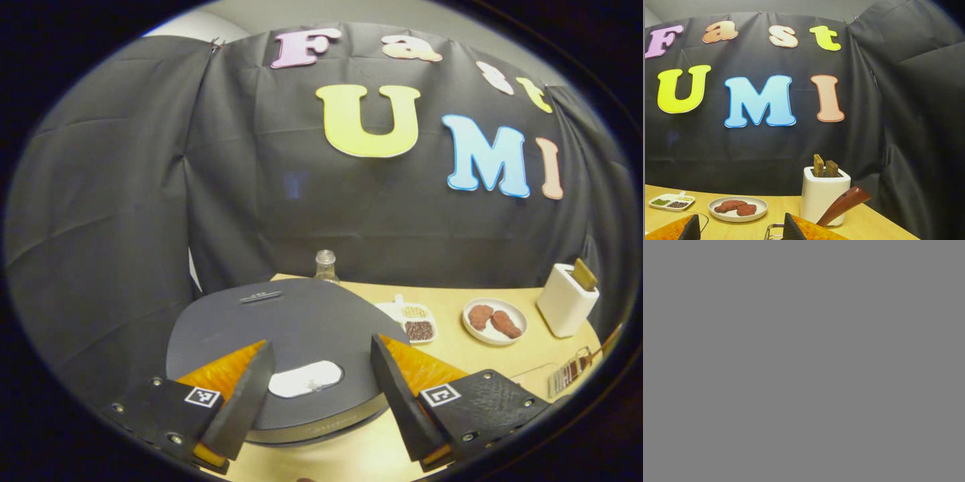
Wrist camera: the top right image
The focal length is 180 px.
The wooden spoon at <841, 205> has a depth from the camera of 21 cm.
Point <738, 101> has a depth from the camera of 81 cm.
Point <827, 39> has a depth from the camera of 111 cm.
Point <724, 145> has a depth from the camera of 74 cm.
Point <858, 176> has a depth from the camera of 91 cm.
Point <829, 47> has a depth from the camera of 109 cm.
